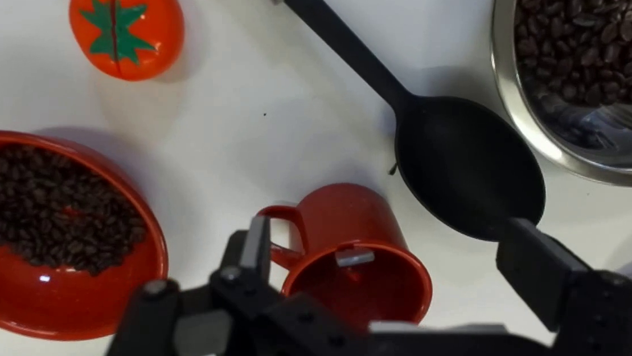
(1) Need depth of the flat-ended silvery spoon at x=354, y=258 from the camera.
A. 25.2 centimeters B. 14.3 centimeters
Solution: A
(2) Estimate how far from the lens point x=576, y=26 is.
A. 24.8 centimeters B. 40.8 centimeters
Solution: A
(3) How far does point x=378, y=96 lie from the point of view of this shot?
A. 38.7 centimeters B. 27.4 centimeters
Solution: B
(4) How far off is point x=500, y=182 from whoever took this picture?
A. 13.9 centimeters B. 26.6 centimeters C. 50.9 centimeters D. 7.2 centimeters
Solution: B
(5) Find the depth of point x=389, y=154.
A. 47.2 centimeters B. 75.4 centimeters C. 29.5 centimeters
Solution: C
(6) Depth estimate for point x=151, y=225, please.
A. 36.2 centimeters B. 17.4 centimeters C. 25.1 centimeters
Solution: C
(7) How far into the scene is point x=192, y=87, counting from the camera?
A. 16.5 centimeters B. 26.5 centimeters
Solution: B
